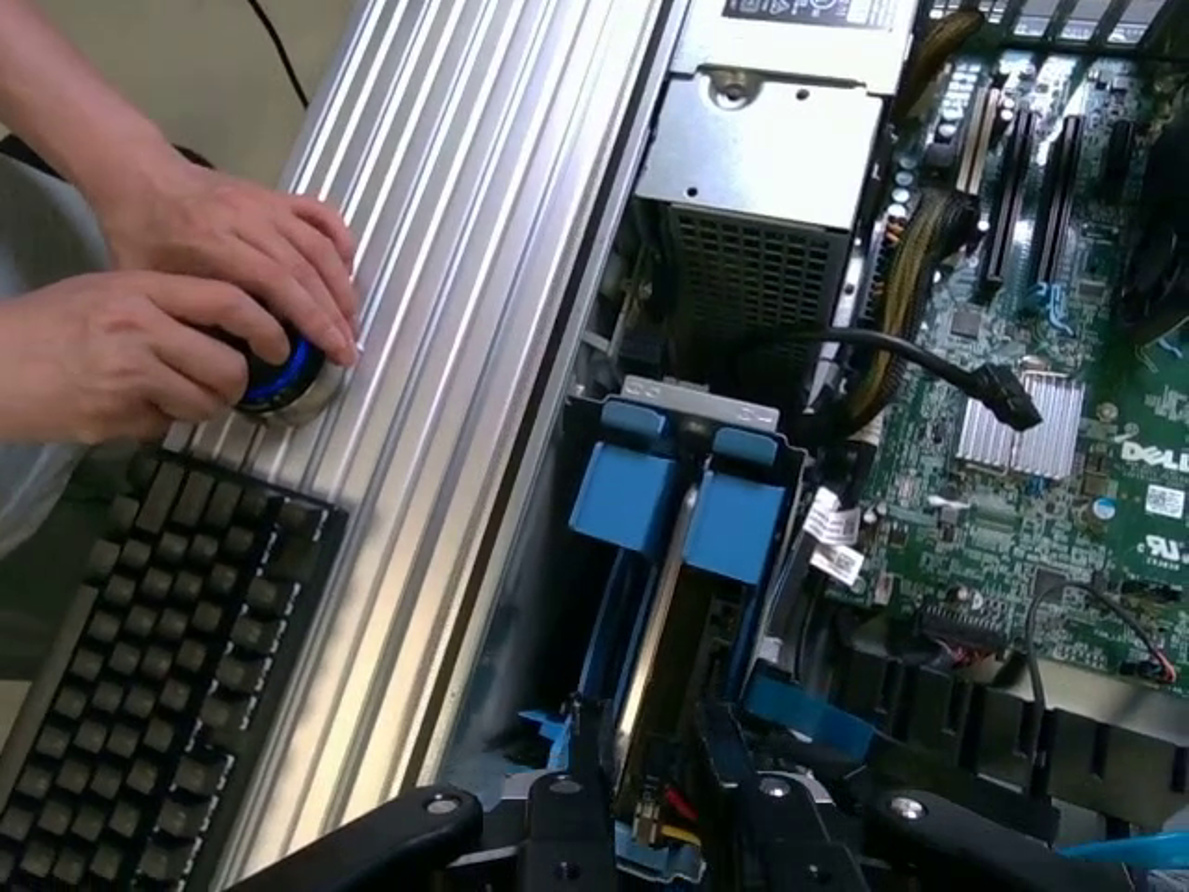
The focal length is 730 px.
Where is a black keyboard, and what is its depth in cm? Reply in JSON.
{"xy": [134, 747], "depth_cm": 33.9}
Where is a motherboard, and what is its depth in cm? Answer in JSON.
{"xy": [985, 515], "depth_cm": 30.4}
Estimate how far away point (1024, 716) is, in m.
0.22
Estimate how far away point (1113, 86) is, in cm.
33.6
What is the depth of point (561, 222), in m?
0.41
